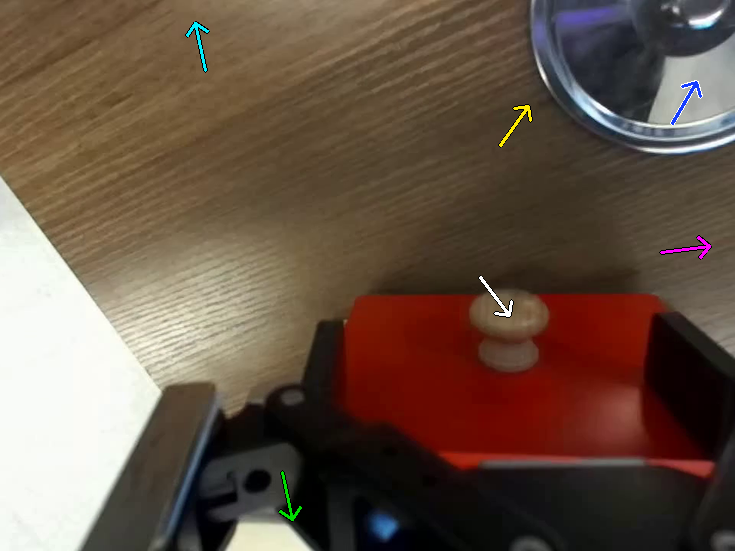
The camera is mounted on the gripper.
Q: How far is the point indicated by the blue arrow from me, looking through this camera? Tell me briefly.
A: Approximately 174 millimetres.
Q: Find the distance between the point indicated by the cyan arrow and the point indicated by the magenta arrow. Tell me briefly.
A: Just about 206 millimetres.
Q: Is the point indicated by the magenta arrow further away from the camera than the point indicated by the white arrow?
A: Yes
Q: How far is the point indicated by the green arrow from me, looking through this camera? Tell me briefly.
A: About 112 millimetres.
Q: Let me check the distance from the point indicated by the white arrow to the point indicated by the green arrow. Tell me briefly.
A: Just about 88 millimetres.
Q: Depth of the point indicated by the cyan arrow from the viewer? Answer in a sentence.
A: I'd estimate 206 millimetres.
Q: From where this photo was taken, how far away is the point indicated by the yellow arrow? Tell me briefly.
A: About 195 millimetres from the camera.
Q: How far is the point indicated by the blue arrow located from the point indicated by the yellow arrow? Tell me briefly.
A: Best guess: 53 millimetres.
